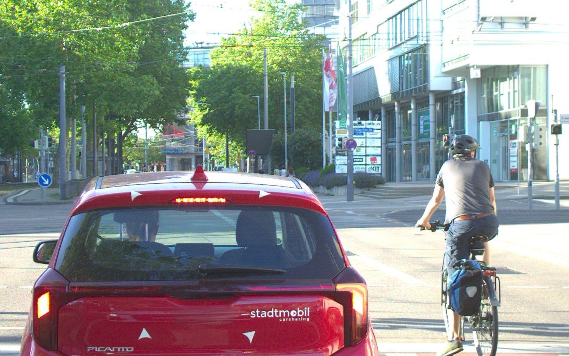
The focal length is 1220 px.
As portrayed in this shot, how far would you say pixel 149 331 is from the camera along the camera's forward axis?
508 cm

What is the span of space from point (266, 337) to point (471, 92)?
7558 centimetres

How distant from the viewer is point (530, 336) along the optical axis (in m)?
11.4

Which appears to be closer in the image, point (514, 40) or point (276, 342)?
point (276, 342)

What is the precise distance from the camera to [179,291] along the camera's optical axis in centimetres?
516

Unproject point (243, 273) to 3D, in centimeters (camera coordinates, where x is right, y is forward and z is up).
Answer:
(-17, 521, -41)

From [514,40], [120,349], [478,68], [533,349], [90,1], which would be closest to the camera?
[120,349]

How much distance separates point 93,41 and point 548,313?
51305 mm

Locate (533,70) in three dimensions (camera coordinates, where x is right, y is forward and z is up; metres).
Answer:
(13.65, 67.25, 5.82)

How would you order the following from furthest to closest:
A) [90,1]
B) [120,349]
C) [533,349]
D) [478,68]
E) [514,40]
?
[478,68] → [514,40] → [90,1] → [533,349] → [120,349]

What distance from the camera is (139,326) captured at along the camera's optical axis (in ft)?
16.7

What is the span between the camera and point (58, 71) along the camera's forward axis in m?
63.3

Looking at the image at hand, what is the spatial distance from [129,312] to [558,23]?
6450cm

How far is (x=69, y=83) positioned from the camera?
63843 mm

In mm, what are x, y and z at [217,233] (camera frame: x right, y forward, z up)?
(-289, 5294, -239)

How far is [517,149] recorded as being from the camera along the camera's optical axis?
69.3 meters

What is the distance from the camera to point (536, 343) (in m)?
10.9

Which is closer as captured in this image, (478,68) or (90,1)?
(90,1)

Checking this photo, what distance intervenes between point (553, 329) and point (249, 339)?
24.1 ft

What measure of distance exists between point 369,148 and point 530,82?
31.4ft

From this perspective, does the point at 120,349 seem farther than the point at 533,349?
No

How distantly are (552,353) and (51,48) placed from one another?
56912 mm

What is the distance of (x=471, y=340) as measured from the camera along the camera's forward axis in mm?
9804
